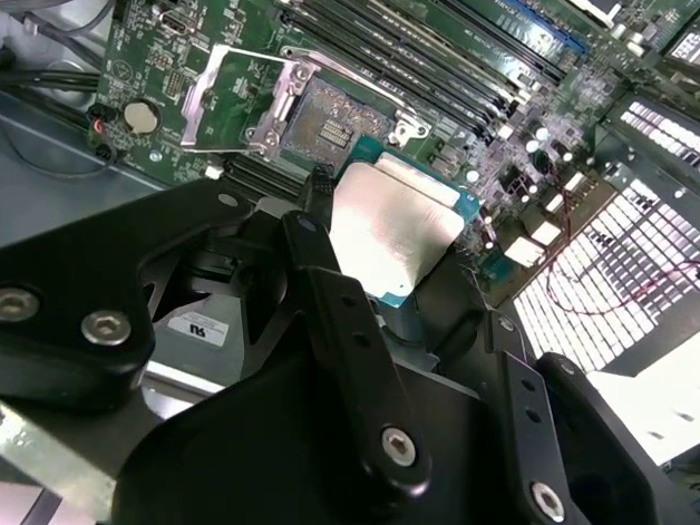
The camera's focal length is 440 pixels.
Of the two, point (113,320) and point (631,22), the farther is point (631,22).
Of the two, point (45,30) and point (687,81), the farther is point (45,30).
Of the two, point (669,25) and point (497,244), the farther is point (497,244).
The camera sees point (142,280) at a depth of 7.7 centimeters.
